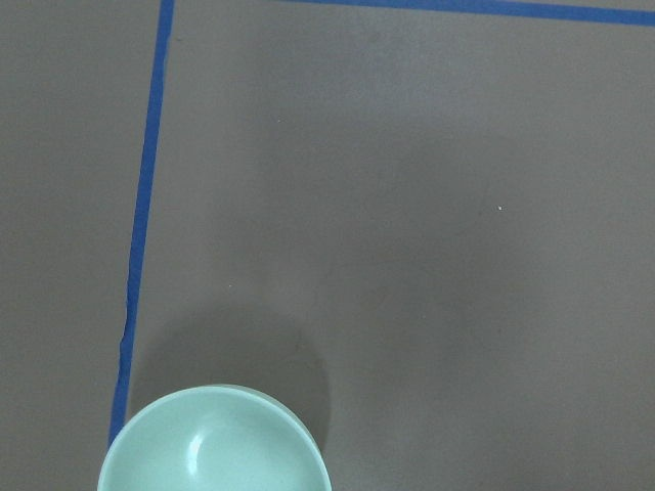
Prompt: Please report the distance between the lens and the point at (19,294). I need it in centimeters.
Response: 34.1

Prompt: Compute the norm of the vector from the point at (522,254) to the point at (380,126). I need it in centimeters.
Response: 13.2

Prompt: How far is the point at (608,104) from me, looking through this camera (centimeters)?
Response: 32.1

Prompt: How much distance separates the camera from the point at (380,126) (centimeters)?
Response: 32.9

Prompt: Depth to the point at (522,254), please. I need it in centimeters.
Response: 32.3

Prompt: What's the length of the vector from the point at (524,382) to the point at (19,294) (centimeters)?
Response: 36.2

